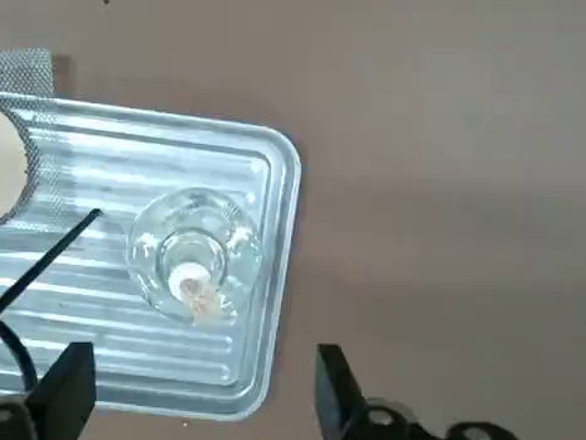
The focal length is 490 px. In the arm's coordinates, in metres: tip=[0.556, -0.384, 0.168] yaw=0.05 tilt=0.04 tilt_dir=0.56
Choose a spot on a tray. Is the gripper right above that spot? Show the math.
Tray: pixel (122, 156)
Where the gripper would land: (212, 290)
Gap right in the image ≈ -0.059 m
Gap up in the image ≈ 0.062 m
Image right, in the arm's axes = (cos(yaw), sin(yaw)) = (cos(0.05), sin(0.05)) = (0.999, 0.050)
Image up, in the arm's axes = (-sin(yaw), cos(yaw)) = (-0.050, 0.999)
Move = gap right * image right + gap up * image up = -0.059 * (0.999, 0.050) + 0.062 * (-0.050, 0.999) = (-0.062, 0.059) m
New position = tip + move = (0.556, -0.384) + (-0.062, 0.059) = (0.494, -0.325) m
Length of the move = sqrt((-0.062)^2 + 0.059^2) = 0.086 m
Lined up (within 0.02 m)? 0.086 >= 0.02, so no
